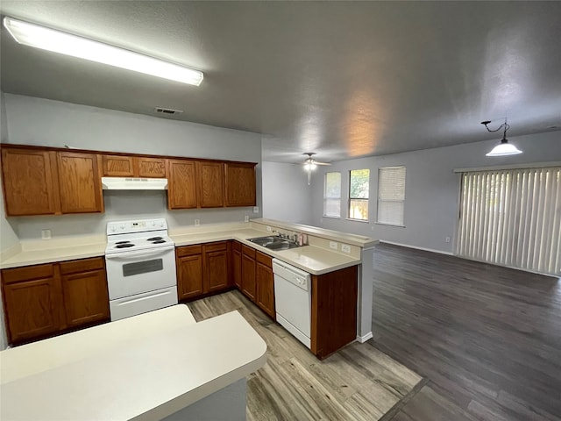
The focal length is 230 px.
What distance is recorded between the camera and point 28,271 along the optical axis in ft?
7.64

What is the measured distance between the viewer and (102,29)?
159 cm

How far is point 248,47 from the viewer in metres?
1.77

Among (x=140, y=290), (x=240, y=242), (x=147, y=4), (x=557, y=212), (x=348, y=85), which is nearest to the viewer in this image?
(x=147, y=4)

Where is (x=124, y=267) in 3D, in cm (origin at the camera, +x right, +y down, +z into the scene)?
(-186, 69, 274)

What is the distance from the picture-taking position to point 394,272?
4.49m

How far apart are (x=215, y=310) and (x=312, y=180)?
7.04 meters

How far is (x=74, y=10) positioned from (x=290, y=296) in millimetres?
2757

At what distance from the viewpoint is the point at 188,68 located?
2.07 meters

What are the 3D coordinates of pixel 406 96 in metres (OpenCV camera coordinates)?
(1.45, -1.32, 2.64)

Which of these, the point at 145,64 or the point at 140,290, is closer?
the point at 145,64

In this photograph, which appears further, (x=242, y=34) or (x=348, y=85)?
(x=348, y=85)

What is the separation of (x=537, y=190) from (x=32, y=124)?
314 inches

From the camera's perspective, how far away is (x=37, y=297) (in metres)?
2.39

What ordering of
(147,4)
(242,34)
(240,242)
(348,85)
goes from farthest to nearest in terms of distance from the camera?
(240,242) > (348,85) > (242,34) > (147,4)

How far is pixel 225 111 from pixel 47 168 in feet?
7.08

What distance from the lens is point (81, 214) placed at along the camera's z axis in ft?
9.75

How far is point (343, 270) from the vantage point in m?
2.27

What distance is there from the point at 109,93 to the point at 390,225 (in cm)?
696

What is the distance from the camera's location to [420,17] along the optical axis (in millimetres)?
1470

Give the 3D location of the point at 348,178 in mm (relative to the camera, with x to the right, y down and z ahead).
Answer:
(2377, -1120, 8000)

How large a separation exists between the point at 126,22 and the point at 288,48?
112 cm
